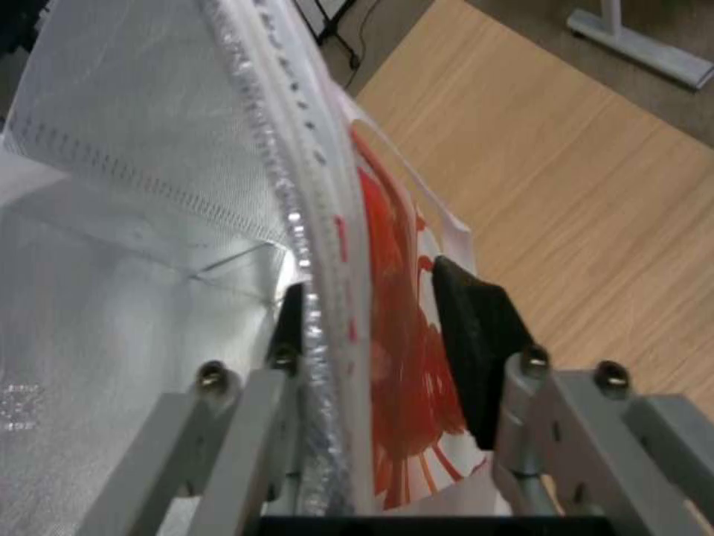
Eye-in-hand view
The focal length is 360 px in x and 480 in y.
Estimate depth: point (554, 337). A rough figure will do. 308 mm
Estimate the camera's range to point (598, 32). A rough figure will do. 1210 mm
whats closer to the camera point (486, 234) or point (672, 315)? point (672, 315)
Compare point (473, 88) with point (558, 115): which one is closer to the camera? point (558, 115)
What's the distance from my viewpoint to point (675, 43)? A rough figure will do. 1052 mm
